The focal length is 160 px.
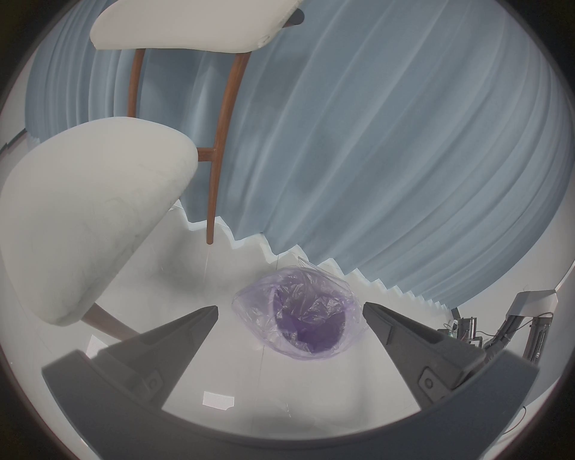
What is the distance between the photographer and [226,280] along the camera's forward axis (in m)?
0.539

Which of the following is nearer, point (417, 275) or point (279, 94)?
point (279, 94)

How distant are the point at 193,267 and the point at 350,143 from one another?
62.9 cm

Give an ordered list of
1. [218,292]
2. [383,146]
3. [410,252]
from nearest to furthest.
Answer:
[383,146]
[218,292]
[410,252]

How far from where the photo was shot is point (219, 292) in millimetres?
497

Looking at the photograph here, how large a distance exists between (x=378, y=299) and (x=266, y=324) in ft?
2.721

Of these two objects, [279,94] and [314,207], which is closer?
[279,94]

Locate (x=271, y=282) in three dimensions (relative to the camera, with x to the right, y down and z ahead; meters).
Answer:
(-0.039, 0.117, 0.341)

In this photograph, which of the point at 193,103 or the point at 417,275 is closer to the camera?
the point at 193,103

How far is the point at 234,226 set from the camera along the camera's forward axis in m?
0.566

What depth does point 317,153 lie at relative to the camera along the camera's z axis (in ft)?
1.313

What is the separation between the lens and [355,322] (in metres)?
0.363

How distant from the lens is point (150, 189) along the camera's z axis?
0.124m

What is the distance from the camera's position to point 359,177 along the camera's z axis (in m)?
0.470

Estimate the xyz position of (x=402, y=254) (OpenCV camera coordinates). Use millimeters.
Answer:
(559, 118, 659)

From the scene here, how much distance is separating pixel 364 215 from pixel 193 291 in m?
0.626

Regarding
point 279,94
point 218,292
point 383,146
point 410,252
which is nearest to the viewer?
point 279,94

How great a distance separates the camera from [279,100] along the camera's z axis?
285 millimetres

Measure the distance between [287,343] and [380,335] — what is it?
0.867 feet

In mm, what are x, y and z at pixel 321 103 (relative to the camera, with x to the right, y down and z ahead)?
(84, -328, 326)

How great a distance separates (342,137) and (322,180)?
12.3cm

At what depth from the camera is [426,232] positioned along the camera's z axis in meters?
0.562

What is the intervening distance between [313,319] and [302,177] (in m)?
0.394
